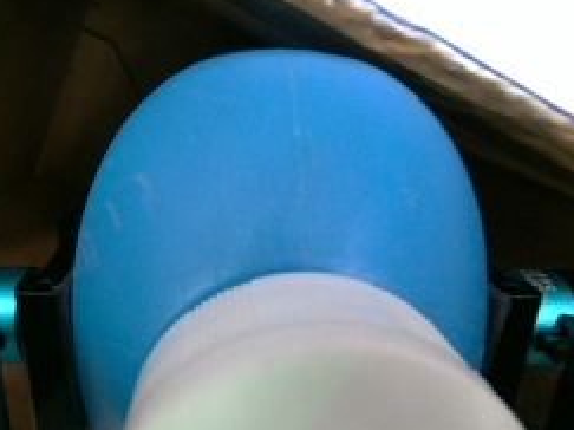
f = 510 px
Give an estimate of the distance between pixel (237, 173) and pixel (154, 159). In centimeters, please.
1.6 cm
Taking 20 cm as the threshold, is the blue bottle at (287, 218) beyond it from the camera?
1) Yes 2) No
2)
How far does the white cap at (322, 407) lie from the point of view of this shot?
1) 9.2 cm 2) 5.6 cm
2)
